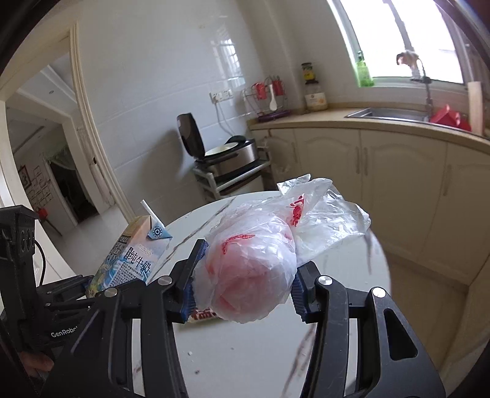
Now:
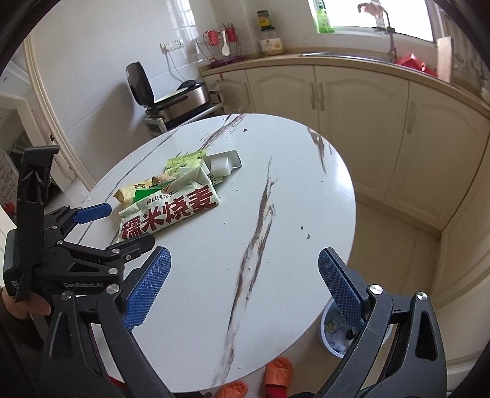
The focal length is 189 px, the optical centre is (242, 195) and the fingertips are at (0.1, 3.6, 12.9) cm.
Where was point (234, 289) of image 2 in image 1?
[290, 369]
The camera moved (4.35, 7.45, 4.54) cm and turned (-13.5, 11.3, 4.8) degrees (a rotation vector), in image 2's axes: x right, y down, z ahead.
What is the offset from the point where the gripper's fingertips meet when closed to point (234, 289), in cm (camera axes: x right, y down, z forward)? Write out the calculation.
Same point in image 1: (290, 369)
Lens distortion: too large to triangulate
Depth by eye ≈ 14.6 cm
Right of the camera ≈ -0.7 cm
Down from the camera ≈ 7.9 cm
From the fingertips = (right, down, depth) − fingertips = (-0.7, 7.9, 14.6) − (0.1, 3.6, 12.9) = (-0.8, 4.3, 1.7) cm
Between the fingers? no
